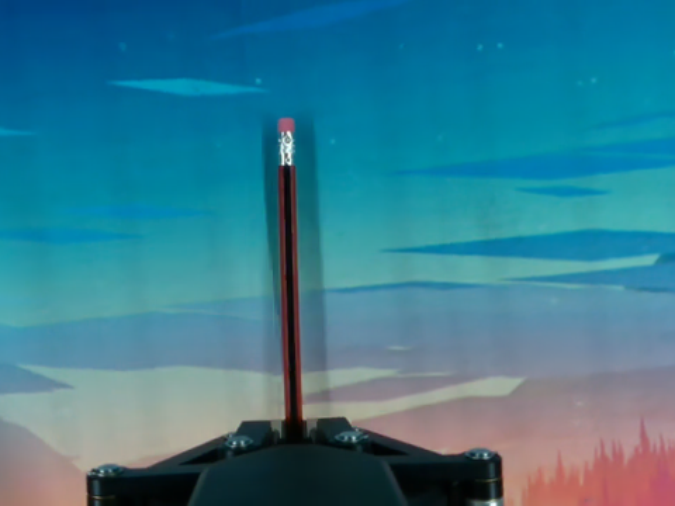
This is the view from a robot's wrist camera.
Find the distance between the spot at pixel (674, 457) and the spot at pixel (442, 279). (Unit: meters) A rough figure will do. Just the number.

0.13

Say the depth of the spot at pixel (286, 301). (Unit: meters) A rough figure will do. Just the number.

0.28

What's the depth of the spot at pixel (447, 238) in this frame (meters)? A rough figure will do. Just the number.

0.28

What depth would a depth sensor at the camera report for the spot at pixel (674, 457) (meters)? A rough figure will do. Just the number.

0.29

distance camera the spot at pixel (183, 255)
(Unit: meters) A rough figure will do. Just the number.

0.28

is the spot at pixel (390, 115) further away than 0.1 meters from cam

yes

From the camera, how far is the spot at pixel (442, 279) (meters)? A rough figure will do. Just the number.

0.28

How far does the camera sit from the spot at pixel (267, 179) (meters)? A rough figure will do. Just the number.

0.28

